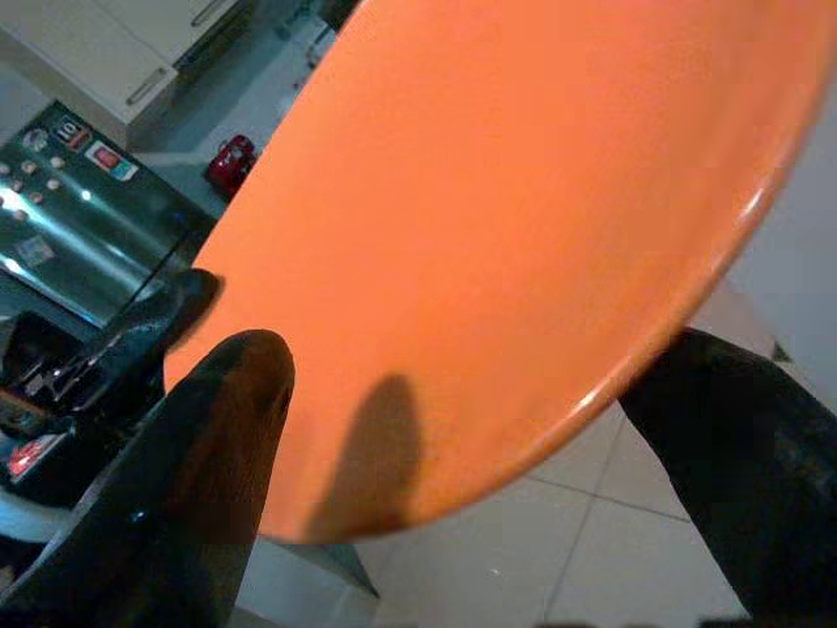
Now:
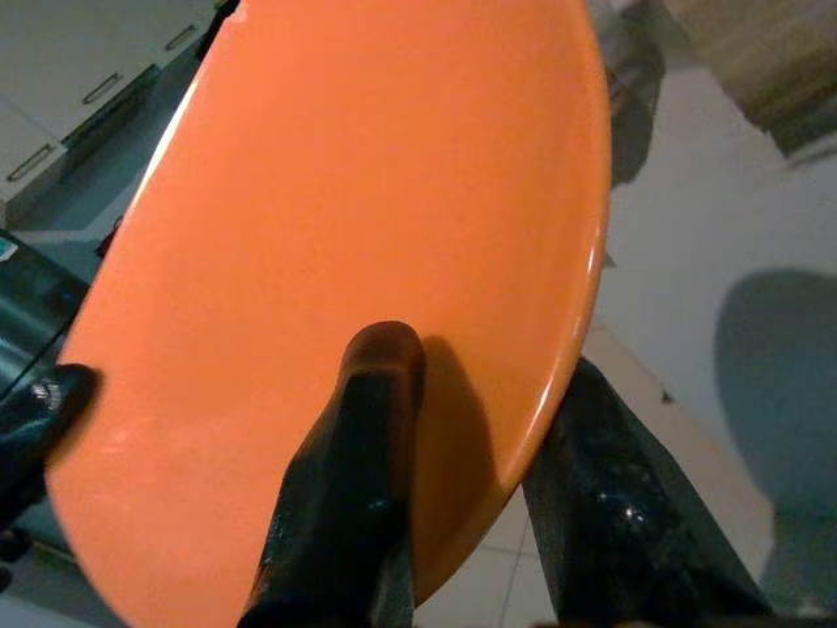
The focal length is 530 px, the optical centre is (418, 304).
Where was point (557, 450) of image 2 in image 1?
on the gripper
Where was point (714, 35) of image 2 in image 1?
out of view
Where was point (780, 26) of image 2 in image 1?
out of view
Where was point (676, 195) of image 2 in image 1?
out of view
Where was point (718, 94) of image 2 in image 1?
out of view
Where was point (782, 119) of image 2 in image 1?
out of view
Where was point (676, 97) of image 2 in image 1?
out of view
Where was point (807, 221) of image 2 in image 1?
out of view
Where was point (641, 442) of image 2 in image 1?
on the gripper
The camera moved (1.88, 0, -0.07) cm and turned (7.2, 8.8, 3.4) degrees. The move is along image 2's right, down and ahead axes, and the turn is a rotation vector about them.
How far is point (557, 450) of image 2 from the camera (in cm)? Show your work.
In image 1: it moves with the camera, so can't triangulate
Depth by eye: about 7.0 cm
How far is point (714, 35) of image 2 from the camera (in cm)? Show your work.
In image 1: out of view, so can't triangulate
Depth by eye: about 28.9 cm
